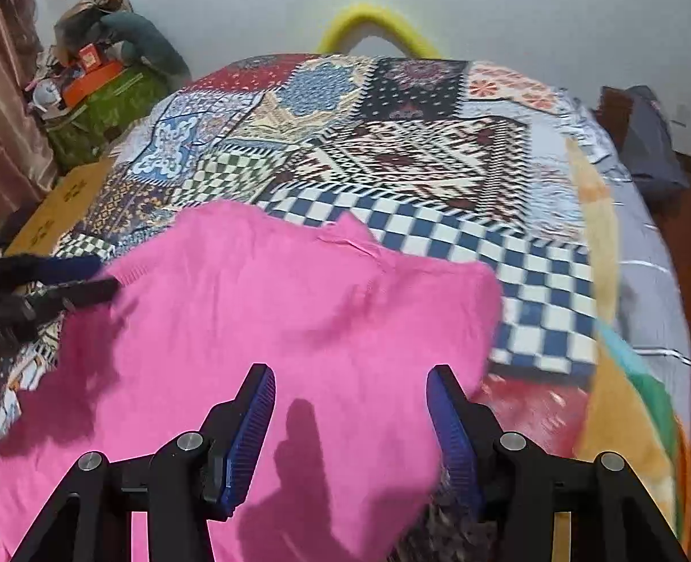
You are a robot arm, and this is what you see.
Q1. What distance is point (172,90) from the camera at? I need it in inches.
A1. Around 55.1in.

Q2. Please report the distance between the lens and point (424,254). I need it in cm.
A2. I'd estimate 20.4cm.

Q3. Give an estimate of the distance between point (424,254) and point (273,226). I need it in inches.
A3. About 3.6in, straight-line.

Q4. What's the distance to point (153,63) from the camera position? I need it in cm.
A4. The depth is 118.7cm.

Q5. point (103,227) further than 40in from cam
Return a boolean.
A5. False

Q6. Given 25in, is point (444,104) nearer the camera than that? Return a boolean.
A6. True

